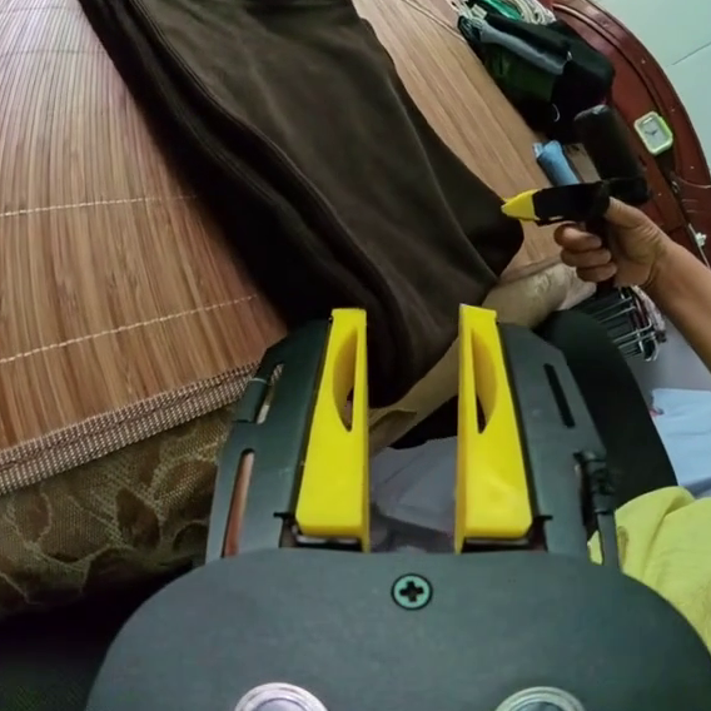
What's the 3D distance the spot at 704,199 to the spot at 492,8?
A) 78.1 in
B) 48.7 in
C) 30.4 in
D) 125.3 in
B)
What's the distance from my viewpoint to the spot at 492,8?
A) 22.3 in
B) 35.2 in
B)
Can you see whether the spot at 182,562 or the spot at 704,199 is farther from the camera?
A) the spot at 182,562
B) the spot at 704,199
B)
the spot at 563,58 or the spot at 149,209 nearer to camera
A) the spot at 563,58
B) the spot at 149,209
B)
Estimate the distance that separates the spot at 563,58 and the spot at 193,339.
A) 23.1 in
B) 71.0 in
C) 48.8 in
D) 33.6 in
C)
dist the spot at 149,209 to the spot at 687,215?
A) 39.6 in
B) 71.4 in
B)
